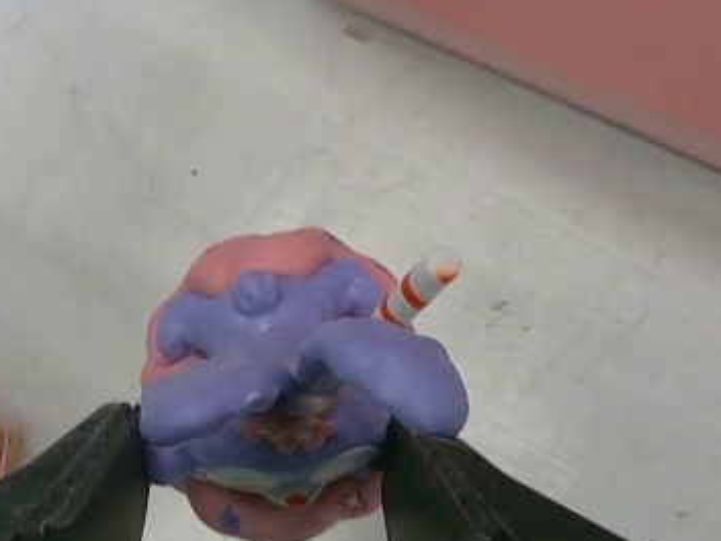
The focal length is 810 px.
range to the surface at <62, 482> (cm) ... 9.8
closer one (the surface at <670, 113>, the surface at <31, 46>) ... surface at <670, 113>
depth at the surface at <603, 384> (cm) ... 28.8
